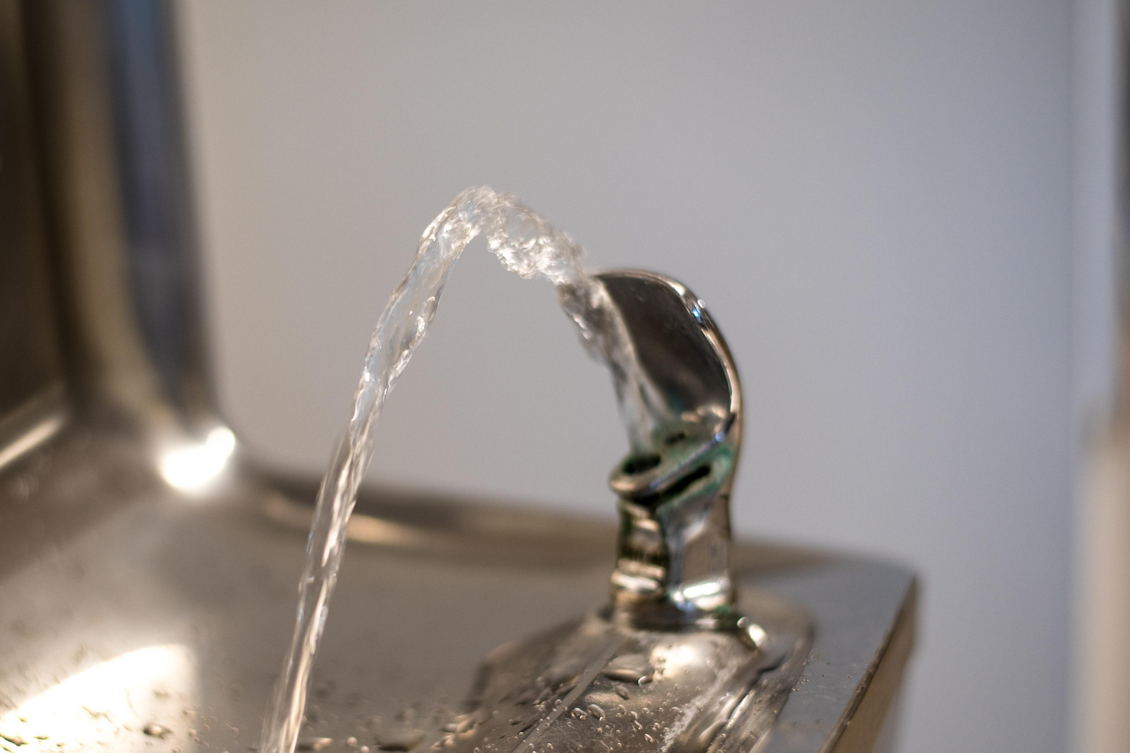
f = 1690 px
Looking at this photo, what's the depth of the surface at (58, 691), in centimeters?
33.9 cm or so.
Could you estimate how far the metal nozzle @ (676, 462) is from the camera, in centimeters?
That's 34.2 cm.
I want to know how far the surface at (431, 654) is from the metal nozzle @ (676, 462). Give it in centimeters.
Somewhere around 7.1 cm.
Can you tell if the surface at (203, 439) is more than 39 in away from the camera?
no
